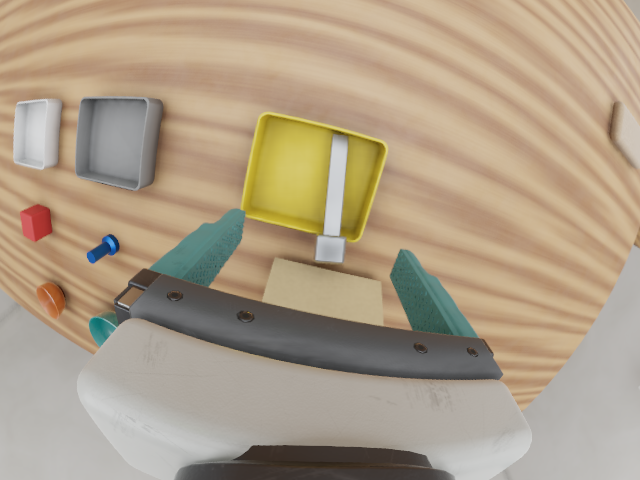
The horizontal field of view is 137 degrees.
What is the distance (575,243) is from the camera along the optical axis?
312 mm

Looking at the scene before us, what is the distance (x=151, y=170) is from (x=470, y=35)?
41.9 cm

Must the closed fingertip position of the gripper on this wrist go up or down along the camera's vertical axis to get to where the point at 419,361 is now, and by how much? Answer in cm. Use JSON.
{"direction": "down", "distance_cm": 3.0}

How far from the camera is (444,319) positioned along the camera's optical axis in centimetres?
10.9

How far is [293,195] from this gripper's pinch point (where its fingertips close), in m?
0.123

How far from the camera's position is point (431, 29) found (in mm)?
219

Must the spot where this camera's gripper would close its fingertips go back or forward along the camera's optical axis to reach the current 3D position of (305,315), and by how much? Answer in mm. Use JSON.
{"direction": "back", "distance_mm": 112}

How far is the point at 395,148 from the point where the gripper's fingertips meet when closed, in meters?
0.160

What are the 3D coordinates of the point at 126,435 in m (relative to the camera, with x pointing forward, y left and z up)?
(0.032, 0.037, -0.038)

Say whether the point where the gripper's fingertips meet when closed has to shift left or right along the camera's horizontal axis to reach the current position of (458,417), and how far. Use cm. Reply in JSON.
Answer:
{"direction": "right", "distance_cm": 3.1}

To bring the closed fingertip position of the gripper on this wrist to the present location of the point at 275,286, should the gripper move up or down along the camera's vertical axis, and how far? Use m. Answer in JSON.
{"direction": "down", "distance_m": 0.045}

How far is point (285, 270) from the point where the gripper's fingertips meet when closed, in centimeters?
12.0

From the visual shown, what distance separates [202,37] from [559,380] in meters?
2.246

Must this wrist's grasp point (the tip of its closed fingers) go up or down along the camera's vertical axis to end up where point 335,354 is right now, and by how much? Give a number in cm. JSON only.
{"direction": "down", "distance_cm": 2.5}

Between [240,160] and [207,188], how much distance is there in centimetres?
5.4

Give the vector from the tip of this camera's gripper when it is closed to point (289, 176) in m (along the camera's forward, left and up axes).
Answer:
(0.099, 0.034, 0.073)

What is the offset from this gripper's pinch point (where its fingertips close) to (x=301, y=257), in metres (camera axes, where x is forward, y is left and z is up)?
(0.140, 0.023, -0.018)

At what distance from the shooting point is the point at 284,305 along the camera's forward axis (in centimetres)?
26.2

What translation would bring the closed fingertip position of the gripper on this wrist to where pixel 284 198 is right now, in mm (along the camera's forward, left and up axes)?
(109, 40, 50)

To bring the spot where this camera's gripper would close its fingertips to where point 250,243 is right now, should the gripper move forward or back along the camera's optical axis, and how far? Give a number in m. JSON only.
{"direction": "forward", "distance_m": 0.134}
